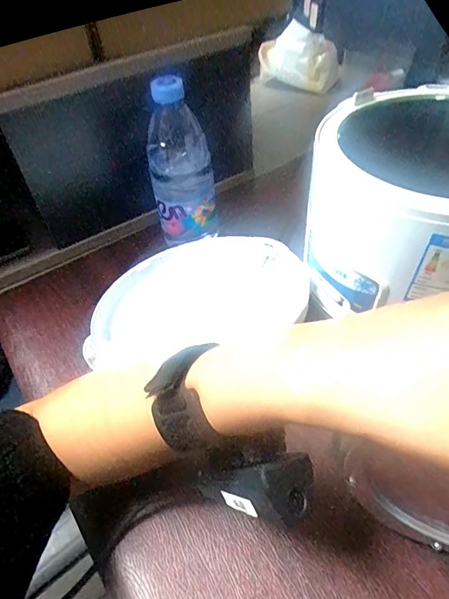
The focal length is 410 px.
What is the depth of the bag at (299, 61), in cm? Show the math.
Endpoints: (258, 56), (337, 56)
True size ≈ 15.6 cm
Size in the image = 337 - 258 = 79 px
Depth = focal length × true size / size in the image = 410 × 15.6 / 79 = 81.0 cm
